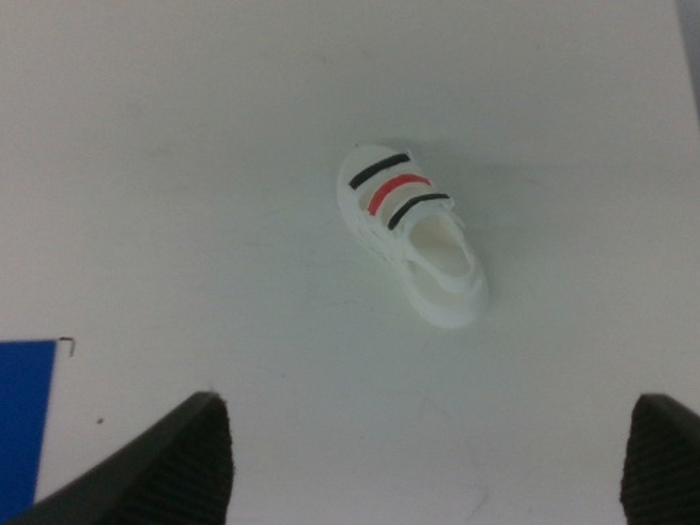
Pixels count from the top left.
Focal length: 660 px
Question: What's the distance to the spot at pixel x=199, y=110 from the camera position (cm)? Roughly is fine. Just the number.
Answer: 45

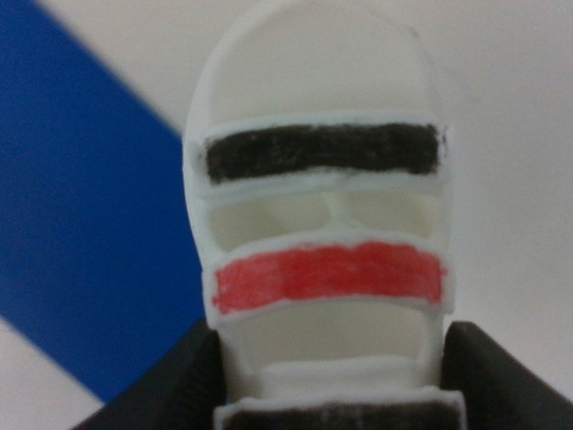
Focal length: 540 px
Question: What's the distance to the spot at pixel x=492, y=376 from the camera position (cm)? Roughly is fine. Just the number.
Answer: 9

